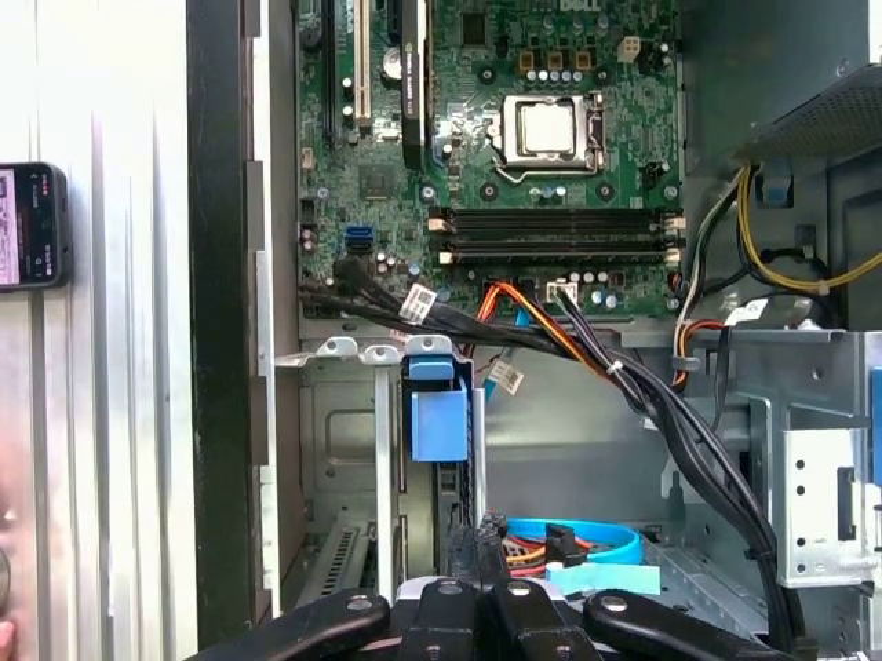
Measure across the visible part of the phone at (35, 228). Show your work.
Physical size ≈ 7.8 cm
Opposite edges: (35, 163), (35, 288)
Size in pixels = 288 - 163 = 125 px
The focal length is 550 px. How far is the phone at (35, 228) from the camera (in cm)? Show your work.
Distance = focal length · physical size / size in pixels = 550 · 7.8 / 125 = 34.3 cm
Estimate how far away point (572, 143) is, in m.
0.345
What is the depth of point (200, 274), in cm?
18.4
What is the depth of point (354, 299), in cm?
29.7
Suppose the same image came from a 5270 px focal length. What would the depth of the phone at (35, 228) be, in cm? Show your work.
Distance = focal length · physical size / size in pixels = 5270 · 7.8 / 125 = 328.8 cm
